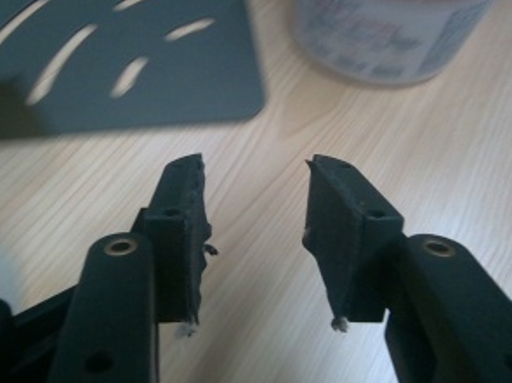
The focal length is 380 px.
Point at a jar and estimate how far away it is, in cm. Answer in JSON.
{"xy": [386, 21], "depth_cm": 15.8}
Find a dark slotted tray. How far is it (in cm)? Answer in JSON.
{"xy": [54, 18], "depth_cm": 21.3}
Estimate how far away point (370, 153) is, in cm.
16.9
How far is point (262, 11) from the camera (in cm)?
21.8
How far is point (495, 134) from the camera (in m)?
0.174
